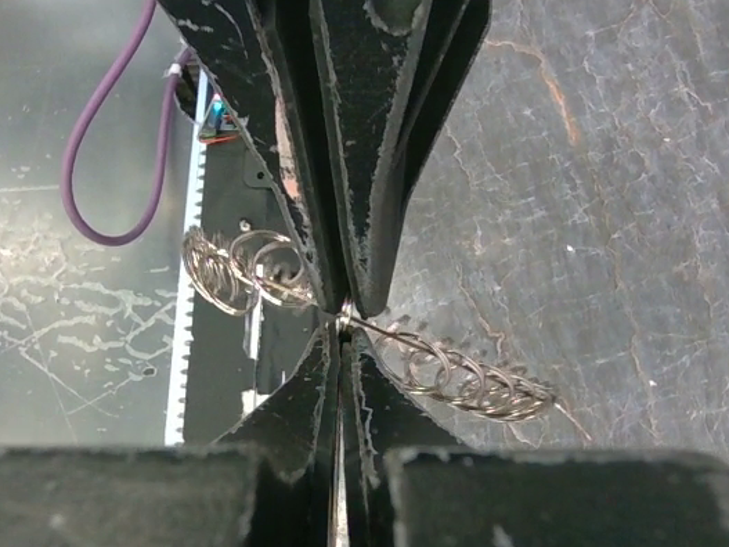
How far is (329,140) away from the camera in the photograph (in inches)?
4.39

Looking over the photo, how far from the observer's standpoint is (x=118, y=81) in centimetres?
49.7

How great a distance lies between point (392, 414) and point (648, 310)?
1.233ft

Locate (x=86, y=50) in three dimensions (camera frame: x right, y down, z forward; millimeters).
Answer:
(-241, -193, 507)

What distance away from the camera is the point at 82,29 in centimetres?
51.2

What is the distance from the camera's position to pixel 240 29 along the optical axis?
9.6cm

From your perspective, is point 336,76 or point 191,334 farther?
point 191,334

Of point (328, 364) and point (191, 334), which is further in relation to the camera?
point (191, 334)

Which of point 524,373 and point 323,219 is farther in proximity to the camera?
point 524,373

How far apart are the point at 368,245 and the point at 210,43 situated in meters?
0.051

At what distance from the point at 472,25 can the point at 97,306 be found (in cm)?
41.0

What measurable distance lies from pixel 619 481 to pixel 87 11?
23.46 inches

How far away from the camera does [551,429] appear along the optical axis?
40.8 centimetres

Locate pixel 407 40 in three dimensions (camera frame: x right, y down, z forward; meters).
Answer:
(0.006, -0.036, 0.091)

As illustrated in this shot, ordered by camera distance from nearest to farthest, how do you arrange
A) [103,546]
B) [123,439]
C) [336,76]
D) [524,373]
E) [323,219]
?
[103,546], [336,76], [323,219], [524,373], [123,439]

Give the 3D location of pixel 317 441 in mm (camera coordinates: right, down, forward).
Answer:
(-6, 23, 81)

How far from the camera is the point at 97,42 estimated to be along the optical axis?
507 millimetres

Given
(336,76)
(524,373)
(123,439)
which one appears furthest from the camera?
(123,439)

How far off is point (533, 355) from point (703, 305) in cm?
11.9

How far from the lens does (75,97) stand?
500 millimetres

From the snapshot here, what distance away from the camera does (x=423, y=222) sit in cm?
44.6

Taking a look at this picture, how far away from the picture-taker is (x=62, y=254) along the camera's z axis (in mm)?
475

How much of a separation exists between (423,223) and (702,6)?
0.262m
